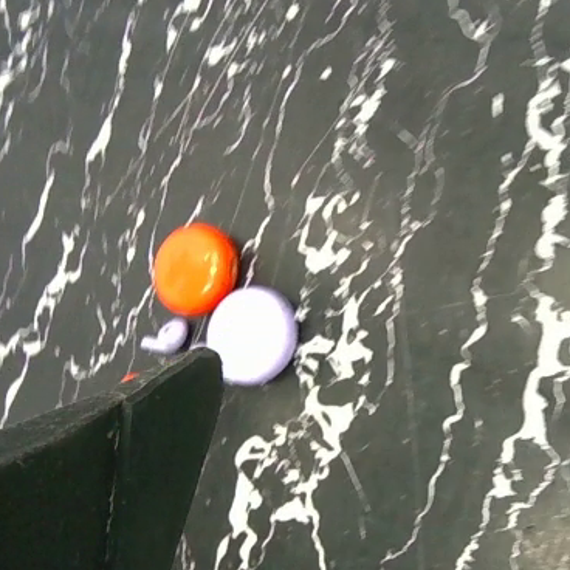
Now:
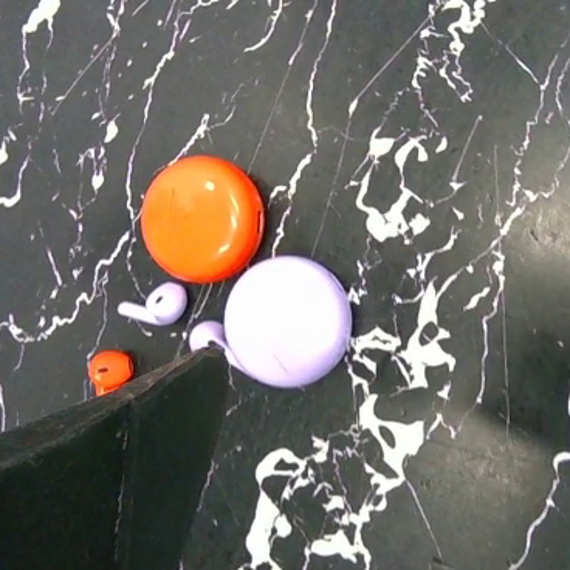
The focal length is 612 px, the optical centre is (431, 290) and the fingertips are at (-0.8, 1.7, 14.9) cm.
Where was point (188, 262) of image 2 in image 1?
[184, 299]
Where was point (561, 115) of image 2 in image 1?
[431, 166]
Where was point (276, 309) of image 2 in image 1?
[240, 324]
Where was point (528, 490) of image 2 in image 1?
[428, 450]
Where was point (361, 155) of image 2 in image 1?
[301, 213]
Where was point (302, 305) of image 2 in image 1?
[261, 319]
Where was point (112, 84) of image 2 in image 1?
[141, 187]
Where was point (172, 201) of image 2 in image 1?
[173, 257]
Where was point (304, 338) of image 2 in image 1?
[258, 343]
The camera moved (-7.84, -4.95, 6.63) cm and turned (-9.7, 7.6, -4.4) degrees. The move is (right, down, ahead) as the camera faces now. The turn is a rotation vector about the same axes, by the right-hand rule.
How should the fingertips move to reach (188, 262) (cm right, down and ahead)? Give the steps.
In image 1: (184, 299)
Lens distortion: small
Corrected for the turn = (184, 299) rotated by (9.7, -7.6, 4.4) degrees = (83, 168)
Parallax in x = 83 - 188 = -105 px
Pixels from centre = 83 - 431 = -348 px
Depth = (focal length · move right - pixels from centre · move ahead) / parallax = (612 · (-7.84) - (-348) · 6.63) / (-105) = (-4798.08 - (-2307.24)) / (-105) = -2490.84 / (-105) = 23.7 cm
Right of the camera = (x - centre x) · depth / focal length = (188 - 431) · 23.7 / 612 = -9.4 cm
Down from the camera = (y - centre y) · depth / focal length = (262 - 290) · 23.7 / 612 = -1.1 cm
From the fingertips = (right, down, depth) - fingertips = (-9.4, -1.1, 23.7) - (-0.8, 1.7, 14.9) = (-8.6, -2.8, 8.8) cm
If I closed now, would that point be between the fingertips? no
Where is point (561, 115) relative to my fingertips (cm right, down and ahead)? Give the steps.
In image 1: (431, 166)
Lens distortion: small
Corrected for the turn = (431, 166) rotated by (9.7, -7.6, 4.4) degrees = (361, 49)
Parallax in x = 361 - 561 = -200 px
Pixels from centre = 361 - 431 = -70 px
Depth = (focal length · move right - pixels from centre · move ahead) / parallax = (612 · (-7.84) - (-70) · 6.63) / (-200) = (-4798.08 - (-464.1)) / (-200) = -4333.98 / (-200) = 21.7 cm
Right of the camera = (x - centre x) · depth / focal length = (561 - 431) · 21.7 / 612 = 4.6 cm
Down from the camera = (y - centre y) · depth / focal length = (115 - 290) · 21.7 / 612 = -6.2 cm
From the fingertips = (right, down, depth) - fingertips = (4.6, -6.2, 21.7) - (-0.8, 1.7, 14.9) = (5.4, -7.9, 6.8) cm
If I closed now, would that point be between the fingertips? no
